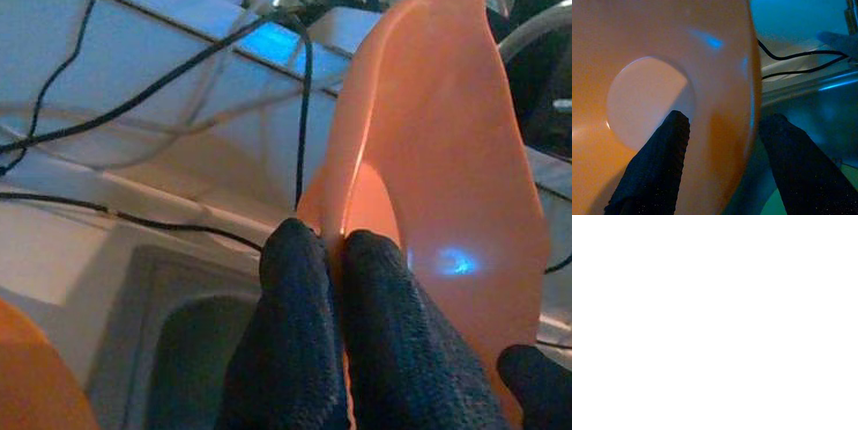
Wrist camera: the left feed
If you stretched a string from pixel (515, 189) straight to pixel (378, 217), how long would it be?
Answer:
81 millimeters
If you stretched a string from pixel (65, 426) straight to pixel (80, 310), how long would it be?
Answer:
113 millimeters
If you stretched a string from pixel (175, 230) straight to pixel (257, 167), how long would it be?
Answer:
111 millimeters
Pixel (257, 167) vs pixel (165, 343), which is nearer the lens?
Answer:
Pixel (165, 343)
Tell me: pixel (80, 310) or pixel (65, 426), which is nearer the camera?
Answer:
Pixel (65, 426)
